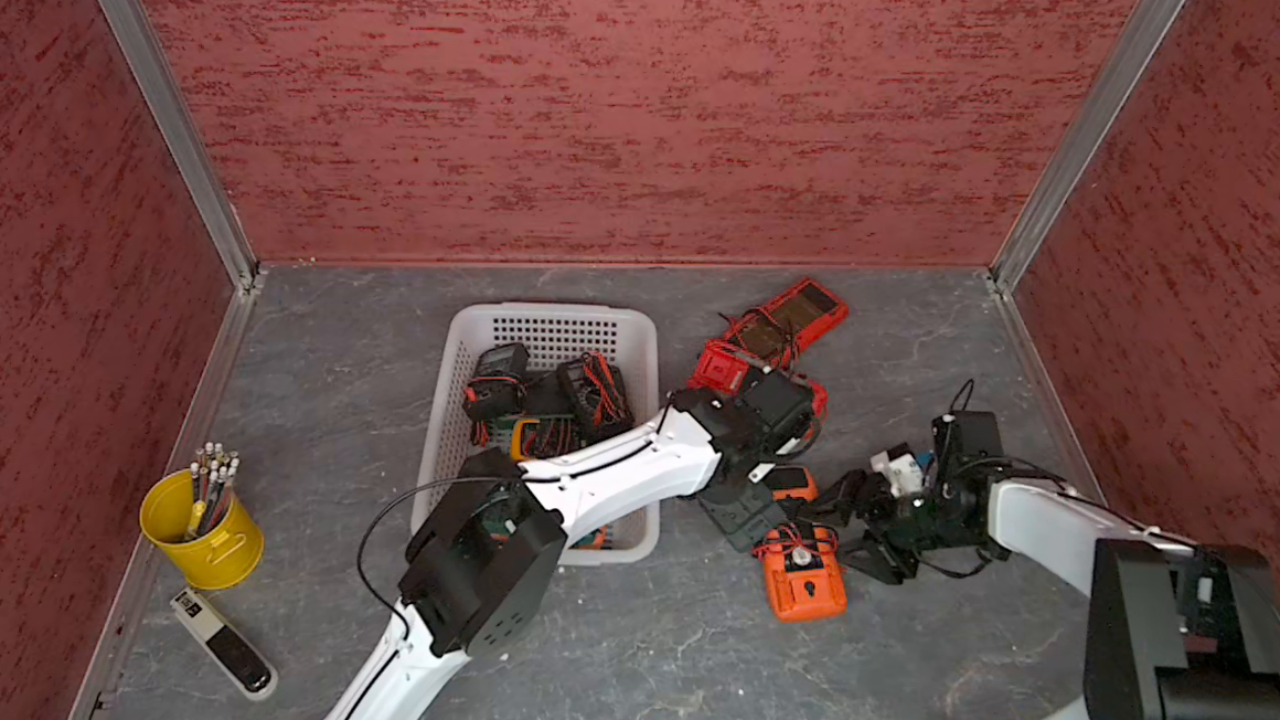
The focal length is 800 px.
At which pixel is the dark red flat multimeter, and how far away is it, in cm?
(790, 320), 112.8 cm
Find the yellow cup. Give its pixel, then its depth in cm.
(223, 557), 85.8 cm
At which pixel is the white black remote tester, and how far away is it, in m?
(210, 631), 0.831 m
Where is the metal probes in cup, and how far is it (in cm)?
(214, 467), 80.9 cm
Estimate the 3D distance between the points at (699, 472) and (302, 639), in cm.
51.0
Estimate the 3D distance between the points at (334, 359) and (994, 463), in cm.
84.1
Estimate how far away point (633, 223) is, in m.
1.204
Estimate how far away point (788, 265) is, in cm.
126.3
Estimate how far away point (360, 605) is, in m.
0.900
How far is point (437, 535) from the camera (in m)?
0.583
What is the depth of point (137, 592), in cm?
94.3
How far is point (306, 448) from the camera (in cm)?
102.5
